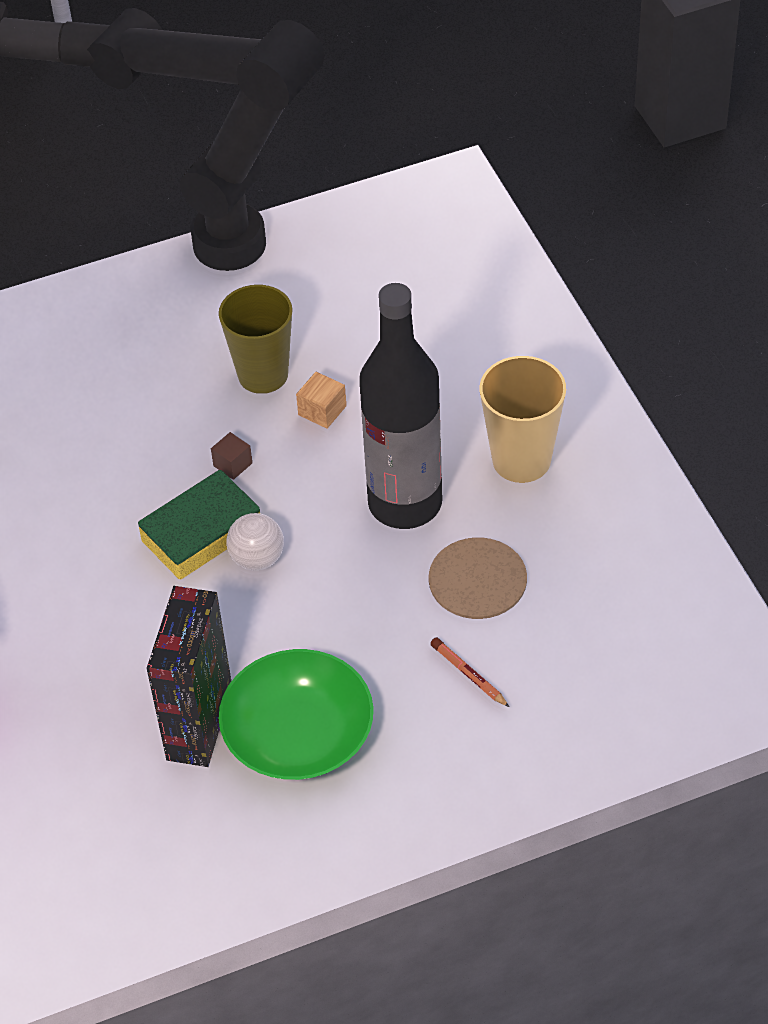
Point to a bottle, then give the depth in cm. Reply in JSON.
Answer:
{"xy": [401, 420], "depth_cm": 213.4}

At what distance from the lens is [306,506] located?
2.289 meters

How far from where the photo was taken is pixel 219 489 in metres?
2.267

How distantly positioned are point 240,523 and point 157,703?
0.822 feet

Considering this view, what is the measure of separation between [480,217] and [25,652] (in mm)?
740

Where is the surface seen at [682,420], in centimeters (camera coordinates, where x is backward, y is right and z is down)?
(-314.8, 41.7, -12.8)

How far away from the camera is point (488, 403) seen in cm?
226.3

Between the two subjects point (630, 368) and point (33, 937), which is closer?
point (33, 937)

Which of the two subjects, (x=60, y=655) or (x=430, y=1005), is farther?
(x=60, y=655)

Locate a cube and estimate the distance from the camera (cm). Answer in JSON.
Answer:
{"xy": [231, 455], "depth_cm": 229.7}

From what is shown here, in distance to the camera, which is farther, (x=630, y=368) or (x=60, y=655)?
(x=630, y=368)

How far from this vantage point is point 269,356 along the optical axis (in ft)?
7.649

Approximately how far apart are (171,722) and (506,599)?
0.364m

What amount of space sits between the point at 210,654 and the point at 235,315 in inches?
18.13

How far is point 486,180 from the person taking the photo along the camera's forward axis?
2572 mm

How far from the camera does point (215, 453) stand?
2303 mm

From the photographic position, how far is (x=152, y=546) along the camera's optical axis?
2.247 metres

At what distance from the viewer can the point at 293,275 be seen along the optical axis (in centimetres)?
249.0

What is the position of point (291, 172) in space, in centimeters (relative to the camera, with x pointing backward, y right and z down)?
(-348.6, -14.3, -52.6)
